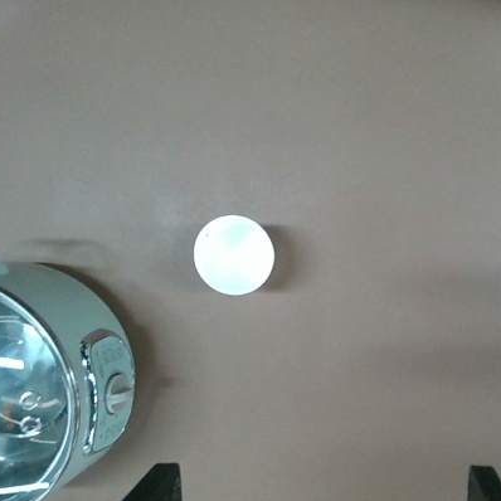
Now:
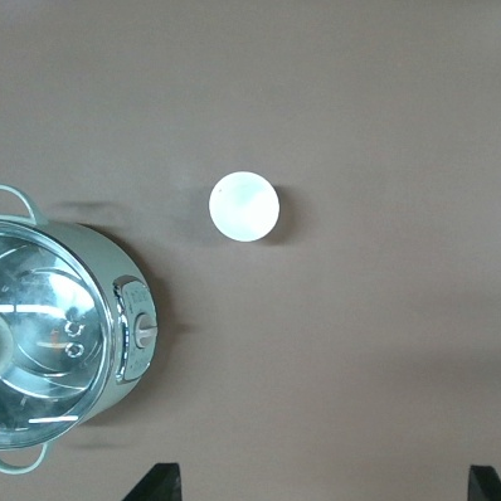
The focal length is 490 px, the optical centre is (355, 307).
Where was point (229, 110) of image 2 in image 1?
[222, 139]
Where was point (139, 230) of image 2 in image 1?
[118, 272]
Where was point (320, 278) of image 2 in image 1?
[320, 330]
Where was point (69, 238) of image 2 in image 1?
[29, 290]
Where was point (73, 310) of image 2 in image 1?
[40, 363]
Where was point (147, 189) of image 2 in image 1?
[129, 226]
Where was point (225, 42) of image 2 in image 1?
[219, 62]
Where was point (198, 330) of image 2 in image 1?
[182, 384]
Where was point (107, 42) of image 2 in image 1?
[86, 61]
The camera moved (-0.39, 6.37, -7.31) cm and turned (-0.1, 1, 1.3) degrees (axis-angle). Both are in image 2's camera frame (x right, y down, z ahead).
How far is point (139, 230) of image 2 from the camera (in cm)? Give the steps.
In image 1: (118, 272)
Lens distortion: small
With the camera's turn undone = (118, 272) rotated by (0.1, -1, -1.3) degrees = (107, 276)
Shift in y = 276 − 230 = 46 px
Pixels from centre = 276 − 307 = -31 px
Depth = (focal length × move down − pixels from centre × move ahead) / shift = (490 × 6.37 − (-31) × (-7.31)) / 46 = (3121.3 − 226.61) / 46 = 2894.69 / 46 = 62.9 cm
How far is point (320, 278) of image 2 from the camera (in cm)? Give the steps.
In image 1: (320, 330)
Lens distortion: small
With the camera's turn undone = (320, 330) rotated by (0.1, -1, -1.3) degrees = (312, 330)
Shift in y = 330 − 278 = 52 px
Pixels from centre = 330 − 307 = 23 px
Depth = (focal length × move down − pixels from centre × move ahead) / shift = (490 × 6.37 − 23 × (-7.31)) / 52 = (3121.3 − (-168.13)) / 52 = 3289.43 / 52 = 63.3 cm
